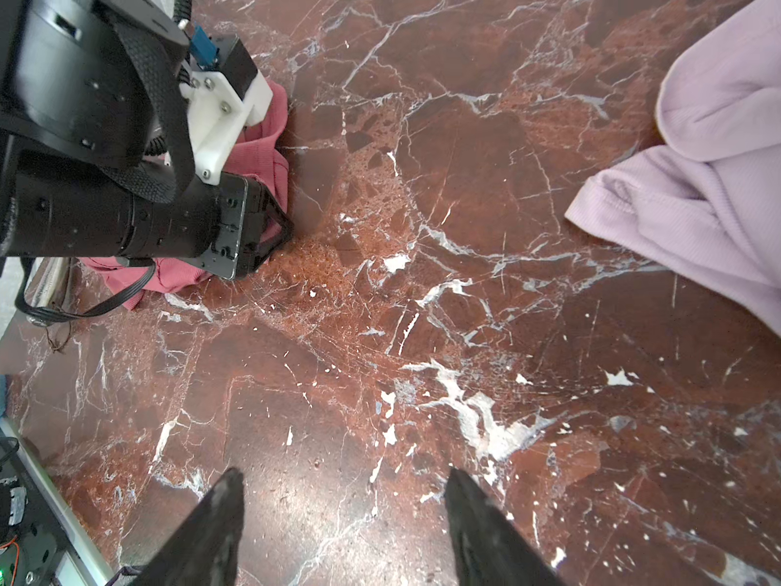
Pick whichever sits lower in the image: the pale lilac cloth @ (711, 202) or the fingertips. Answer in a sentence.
In the image, the fingertips appear lower than the pale lilac cloth @ (711, 202).

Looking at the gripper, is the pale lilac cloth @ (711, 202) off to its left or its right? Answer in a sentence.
The pale lilac cloth is positioned to the gripper's right.

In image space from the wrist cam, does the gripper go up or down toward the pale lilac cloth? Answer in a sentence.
In the camera picture, the jaws need to travel toward the pale lilac cloth by going up.

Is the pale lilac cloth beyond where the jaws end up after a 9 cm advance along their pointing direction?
yep

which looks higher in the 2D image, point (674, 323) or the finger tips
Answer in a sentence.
Point (674, 323) is higher in the 2D image.

